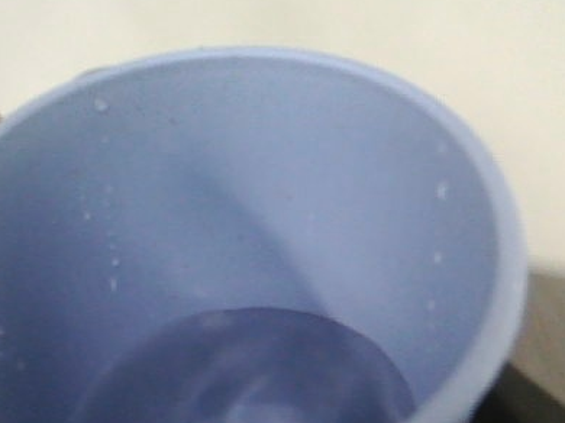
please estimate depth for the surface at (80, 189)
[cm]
Roughly 11.7 cm.
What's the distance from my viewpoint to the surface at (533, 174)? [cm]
Roughly 44.1 cm.
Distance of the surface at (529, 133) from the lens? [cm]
Roughly 43.1 cm.
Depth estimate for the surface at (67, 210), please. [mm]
Roughly 117 mm.
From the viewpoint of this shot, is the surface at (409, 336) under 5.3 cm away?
No.
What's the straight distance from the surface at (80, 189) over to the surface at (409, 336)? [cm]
Roughly 6.2 cm.
